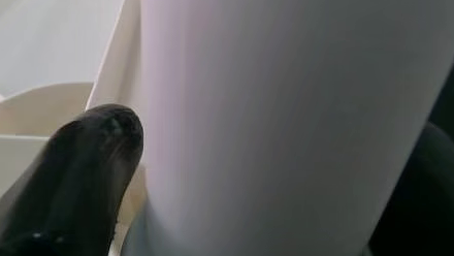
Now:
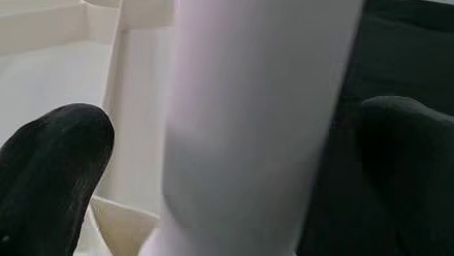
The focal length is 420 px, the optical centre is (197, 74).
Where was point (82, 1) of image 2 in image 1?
out of view
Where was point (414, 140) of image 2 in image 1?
on the gripper
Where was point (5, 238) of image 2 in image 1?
on the gripper
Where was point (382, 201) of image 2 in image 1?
on the gripper
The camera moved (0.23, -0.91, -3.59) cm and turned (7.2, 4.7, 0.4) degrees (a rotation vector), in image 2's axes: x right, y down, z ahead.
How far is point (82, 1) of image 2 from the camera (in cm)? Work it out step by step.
In image 1: out of view, so can't triangulate
Depth by eye ≈ 34.3 cm
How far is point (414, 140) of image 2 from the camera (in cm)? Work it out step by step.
In image 1: it moves with the camera, so can't triangulate
Depth by eye ≈ 7.5 cm
